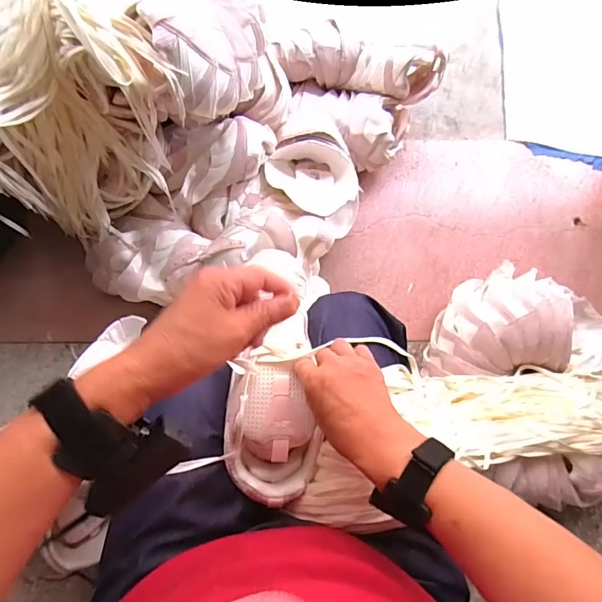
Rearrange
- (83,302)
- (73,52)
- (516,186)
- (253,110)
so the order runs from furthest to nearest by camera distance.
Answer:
1. (516,186)
2. (83,302)
3. (253,110)
4. (73,52)

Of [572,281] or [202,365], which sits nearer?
[202,365]

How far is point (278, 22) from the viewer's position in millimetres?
868

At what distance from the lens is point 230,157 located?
0.762 meters

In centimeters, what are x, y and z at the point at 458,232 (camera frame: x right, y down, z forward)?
(36.5, -15.8, 98.8)

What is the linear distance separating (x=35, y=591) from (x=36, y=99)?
2.760 ft

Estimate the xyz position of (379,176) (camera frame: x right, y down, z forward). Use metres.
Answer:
(0.187, -0.297, 1.013)

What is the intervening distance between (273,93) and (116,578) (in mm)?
794

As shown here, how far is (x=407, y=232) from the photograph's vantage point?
3.213ft

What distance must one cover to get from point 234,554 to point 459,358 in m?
0.579

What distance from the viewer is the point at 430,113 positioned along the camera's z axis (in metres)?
1.103

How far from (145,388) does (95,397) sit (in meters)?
0.027

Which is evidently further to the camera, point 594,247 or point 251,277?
point 594,247

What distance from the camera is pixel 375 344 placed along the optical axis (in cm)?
47.6

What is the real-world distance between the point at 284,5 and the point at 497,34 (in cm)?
64.4

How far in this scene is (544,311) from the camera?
771mm

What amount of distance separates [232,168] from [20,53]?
0.339 metres

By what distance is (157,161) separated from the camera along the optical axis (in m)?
0.724

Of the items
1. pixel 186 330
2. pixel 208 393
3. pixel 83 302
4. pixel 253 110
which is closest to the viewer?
pixel 186 330

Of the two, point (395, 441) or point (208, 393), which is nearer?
point (395, 441)

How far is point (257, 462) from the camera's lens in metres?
0.450

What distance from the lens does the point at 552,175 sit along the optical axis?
1056 millimetres

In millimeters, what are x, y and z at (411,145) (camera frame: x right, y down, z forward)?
(273, -383, 1048)
